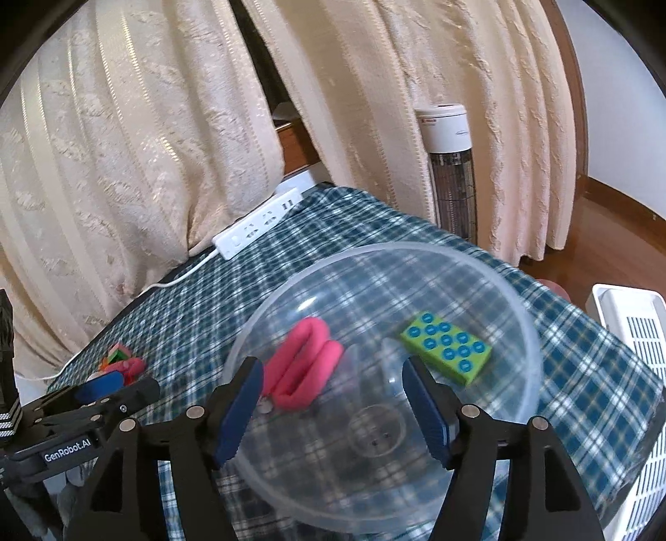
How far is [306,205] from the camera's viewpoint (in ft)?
1.501

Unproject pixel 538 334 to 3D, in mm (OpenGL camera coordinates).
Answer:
(151, -31, -145)

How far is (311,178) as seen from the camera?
0.552m

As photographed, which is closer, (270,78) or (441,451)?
(441,451)

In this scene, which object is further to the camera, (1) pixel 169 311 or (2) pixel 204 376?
(1) pixel 169 311

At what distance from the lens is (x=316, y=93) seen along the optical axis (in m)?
0.410

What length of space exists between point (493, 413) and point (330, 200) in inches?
16.68

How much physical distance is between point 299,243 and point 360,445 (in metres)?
0.290

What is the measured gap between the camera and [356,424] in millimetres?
156

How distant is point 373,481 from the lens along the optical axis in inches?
4.89

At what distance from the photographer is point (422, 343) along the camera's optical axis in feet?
0.551

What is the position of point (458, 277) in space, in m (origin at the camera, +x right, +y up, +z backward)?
(0.113, 0.014, -0.214)

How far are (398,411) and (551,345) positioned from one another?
0.404 ft

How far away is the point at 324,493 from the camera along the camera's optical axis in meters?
0.126

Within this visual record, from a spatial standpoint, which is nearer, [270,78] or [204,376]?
[204,376]

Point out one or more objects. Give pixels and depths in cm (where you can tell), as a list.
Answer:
- green studded block (448, 348): 15.7 cm
- lace curtains (146, 146)
- white power strip (258, 229): 44.0 cm
- clear plastic bowl (387, 375)

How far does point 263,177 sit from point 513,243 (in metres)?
1.068

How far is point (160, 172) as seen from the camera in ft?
1.156
